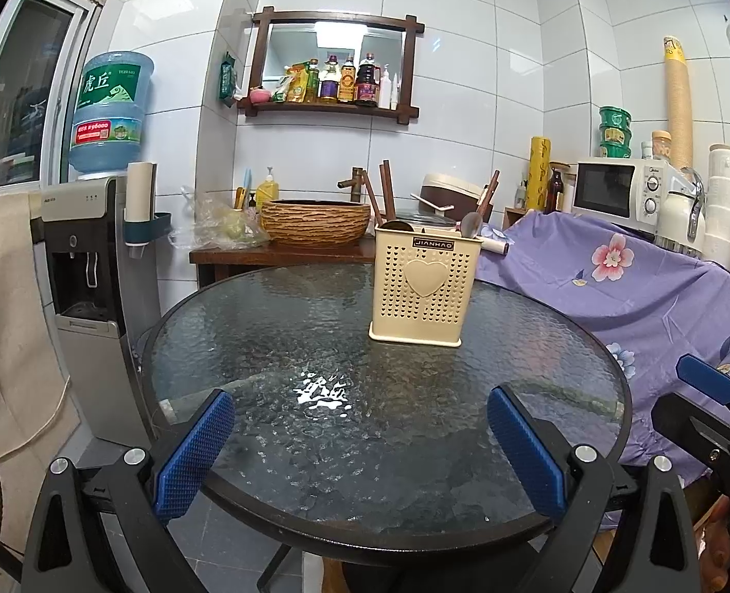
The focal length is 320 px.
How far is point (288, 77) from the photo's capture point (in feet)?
3.472

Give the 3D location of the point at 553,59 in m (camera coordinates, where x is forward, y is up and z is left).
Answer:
(1.066, 1.227, -0.978)

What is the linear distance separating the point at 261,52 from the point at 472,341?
143.8 centimetres

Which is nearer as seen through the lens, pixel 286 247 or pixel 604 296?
pixel 604 296

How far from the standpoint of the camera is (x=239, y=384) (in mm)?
318

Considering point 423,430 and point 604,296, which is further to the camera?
point 604,296

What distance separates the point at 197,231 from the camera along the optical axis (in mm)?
915

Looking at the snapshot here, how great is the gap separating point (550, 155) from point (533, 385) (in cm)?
138.0

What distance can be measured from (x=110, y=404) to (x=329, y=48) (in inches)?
66.56

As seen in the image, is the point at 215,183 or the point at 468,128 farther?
the point at 468,128

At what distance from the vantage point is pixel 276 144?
1.225 metres

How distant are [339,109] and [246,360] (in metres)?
1.163

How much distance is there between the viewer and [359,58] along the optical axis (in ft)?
3.692

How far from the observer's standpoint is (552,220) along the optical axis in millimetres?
1061

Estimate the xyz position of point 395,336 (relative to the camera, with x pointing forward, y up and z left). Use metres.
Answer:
(0.445, -0.057, -0.043)

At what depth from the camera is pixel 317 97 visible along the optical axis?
1108 mm

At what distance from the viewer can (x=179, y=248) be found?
887 mm
